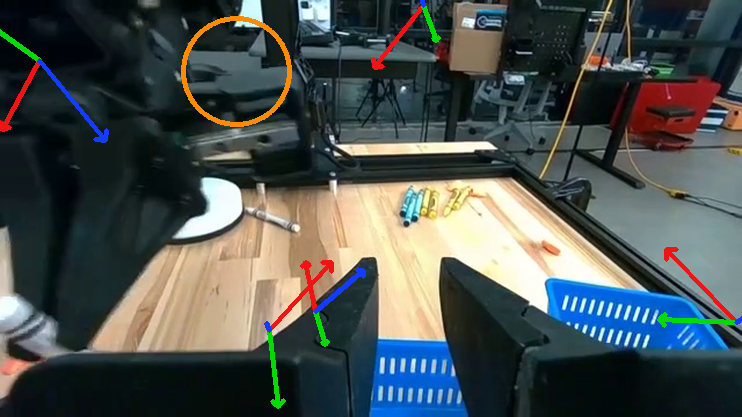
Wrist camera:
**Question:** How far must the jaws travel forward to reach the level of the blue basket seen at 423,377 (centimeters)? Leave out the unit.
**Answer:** 10.5

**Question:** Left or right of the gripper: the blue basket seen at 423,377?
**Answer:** right

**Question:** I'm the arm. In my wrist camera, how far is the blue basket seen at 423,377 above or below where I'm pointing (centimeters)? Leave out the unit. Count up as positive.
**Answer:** -14.5

